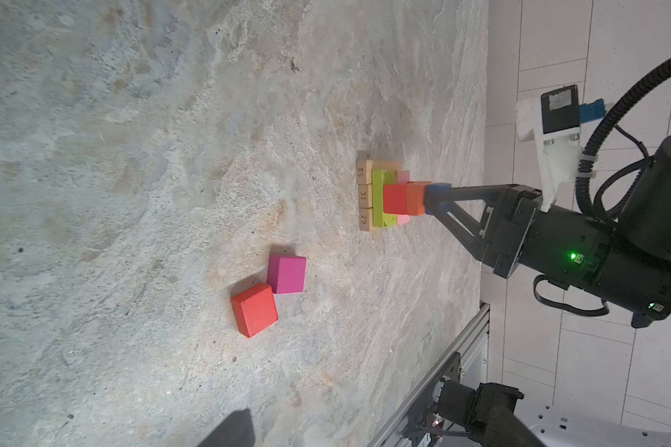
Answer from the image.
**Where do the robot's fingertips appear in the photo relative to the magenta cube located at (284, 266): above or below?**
The robot's fingertips appear below the magenta cube located at (284, 266) in the photo.

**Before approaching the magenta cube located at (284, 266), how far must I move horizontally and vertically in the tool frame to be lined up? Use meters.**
It's 0.071 m to the left and 0.049 m down in the gripper's frame.

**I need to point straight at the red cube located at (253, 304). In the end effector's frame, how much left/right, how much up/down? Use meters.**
The alignment correction needed for the red cube located at (253, 304) in the gripper's own frame is 0.090 m to the left and 0.063 m down.

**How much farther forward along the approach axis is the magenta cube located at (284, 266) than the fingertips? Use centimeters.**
17.4 cm more.

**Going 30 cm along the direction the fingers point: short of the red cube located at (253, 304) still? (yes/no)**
No

